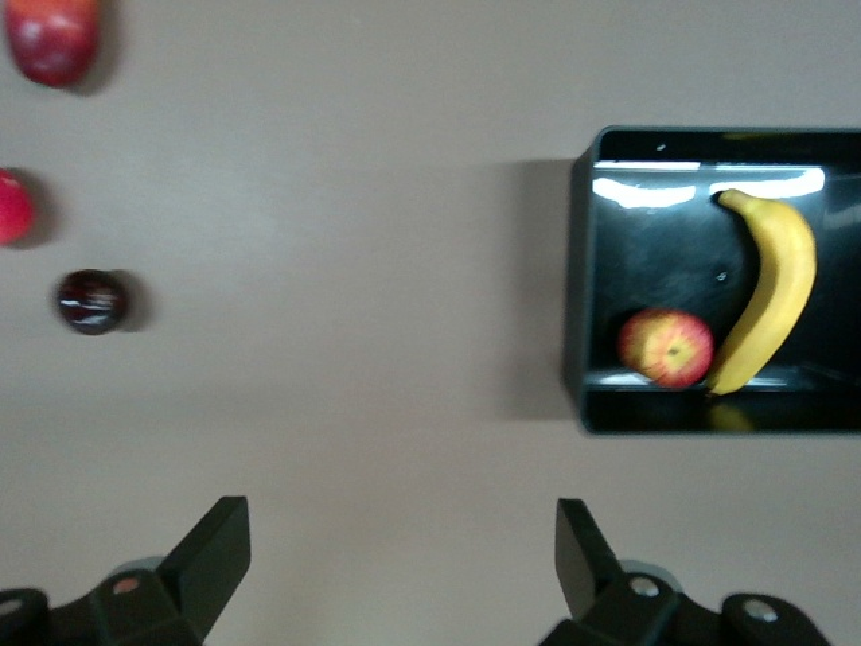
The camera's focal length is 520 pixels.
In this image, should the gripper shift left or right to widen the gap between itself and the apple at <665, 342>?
left
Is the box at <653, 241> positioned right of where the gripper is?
yes
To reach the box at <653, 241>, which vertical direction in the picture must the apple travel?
up
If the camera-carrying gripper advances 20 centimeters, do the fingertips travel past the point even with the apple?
no
